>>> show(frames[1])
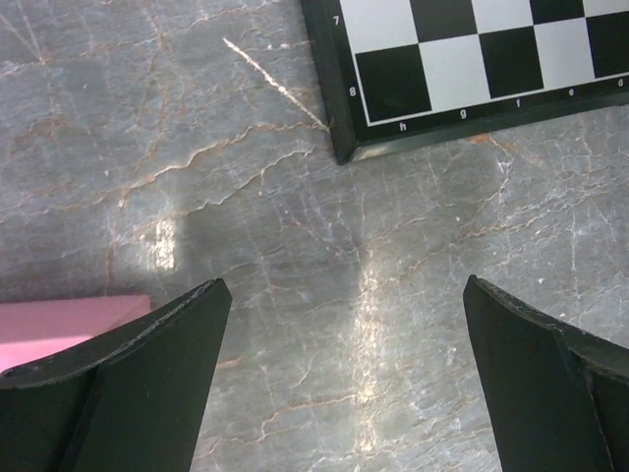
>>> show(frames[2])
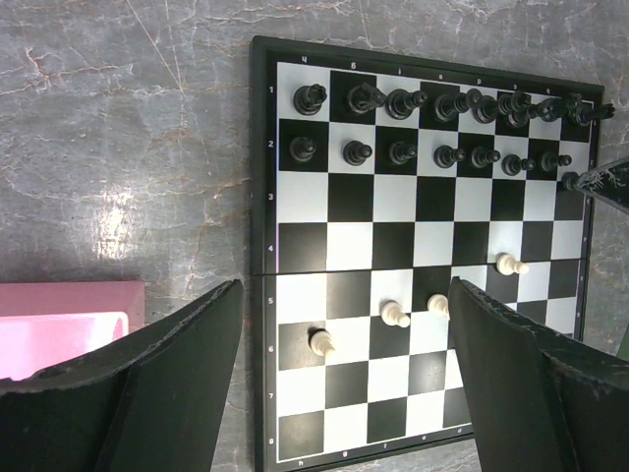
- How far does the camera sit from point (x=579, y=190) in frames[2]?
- 325 millimetres.
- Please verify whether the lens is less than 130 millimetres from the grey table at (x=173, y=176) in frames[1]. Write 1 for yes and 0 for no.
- 0
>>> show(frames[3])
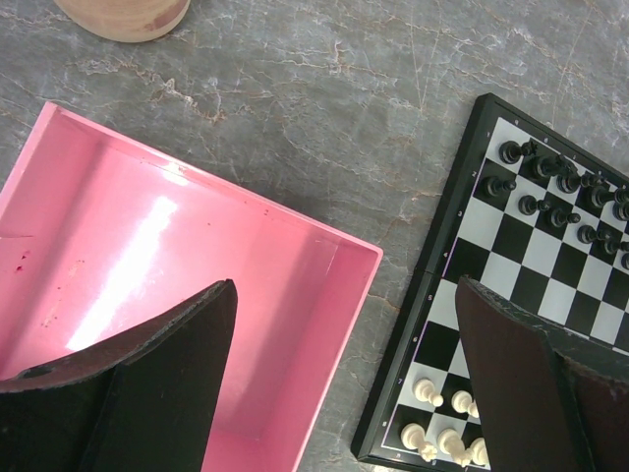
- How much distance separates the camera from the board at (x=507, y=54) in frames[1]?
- 200 millimetres from the camera.
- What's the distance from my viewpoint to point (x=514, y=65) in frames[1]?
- I'd say 201 millimetres.
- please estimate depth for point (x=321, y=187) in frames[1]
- Its depth is about 207 millimetres.
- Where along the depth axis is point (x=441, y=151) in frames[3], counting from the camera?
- 315 millimetres.
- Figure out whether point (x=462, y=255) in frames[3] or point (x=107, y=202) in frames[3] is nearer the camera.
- That's point (x=107, y=202) in frames[3].
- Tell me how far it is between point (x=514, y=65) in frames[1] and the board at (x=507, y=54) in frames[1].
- Roughly 6 millimetres in a straight line.
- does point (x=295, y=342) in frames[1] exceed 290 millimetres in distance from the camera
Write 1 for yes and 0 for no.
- 0
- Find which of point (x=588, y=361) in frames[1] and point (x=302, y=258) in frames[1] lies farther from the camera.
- Point (x=302, y=258) in frames[1], it's more distant.
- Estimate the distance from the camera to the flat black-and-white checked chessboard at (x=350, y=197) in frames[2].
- 274 millimetres from the camera.
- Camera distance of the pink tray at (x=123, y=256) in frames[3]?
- Depth: 260 millimetres.
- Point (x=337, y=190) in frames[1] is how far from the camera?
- Depth: 209 millimetres.
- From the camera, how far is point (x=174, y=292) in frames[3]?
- Approximately 269 millimetres.
